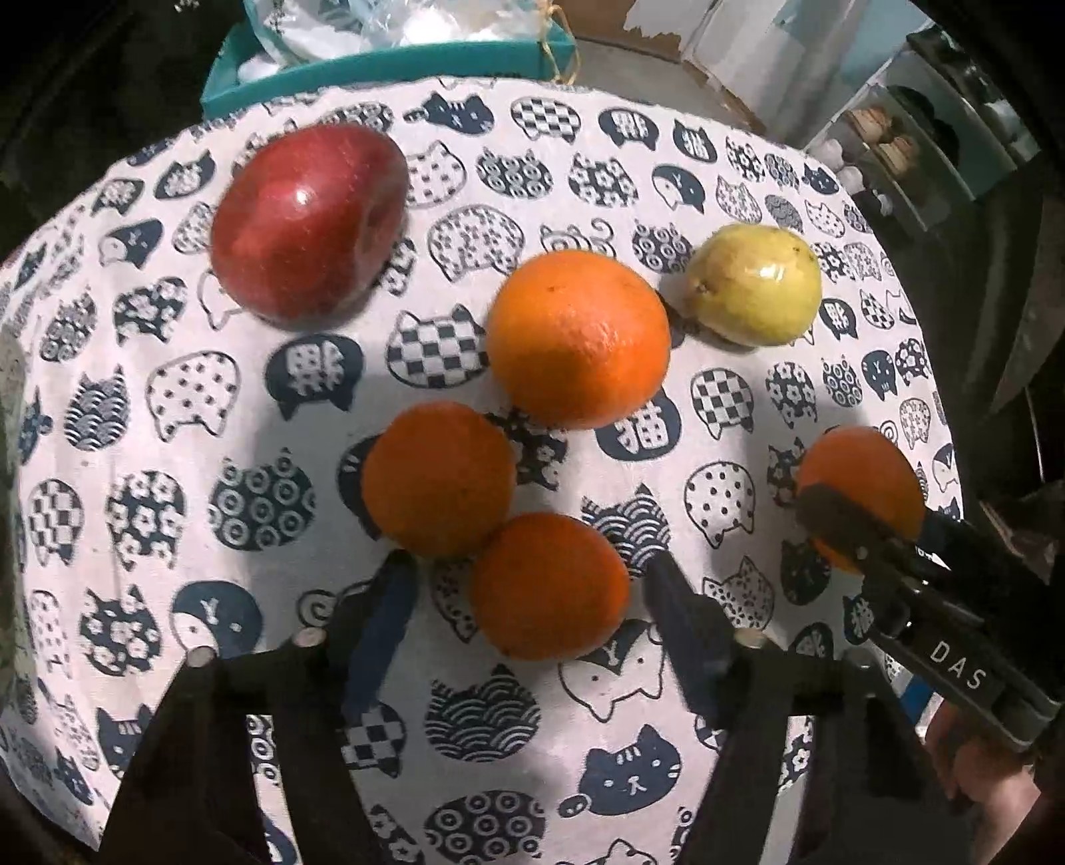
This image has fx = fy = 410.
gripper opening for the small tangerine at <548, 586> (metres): 0.046
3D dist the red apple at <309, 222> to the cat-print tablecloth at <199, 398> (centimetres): 8.1
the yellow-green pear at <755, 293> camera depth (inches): 5.3
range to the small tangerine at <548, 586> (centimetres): 9.9
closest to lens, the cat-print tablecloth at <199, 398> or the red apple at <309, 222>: red apple
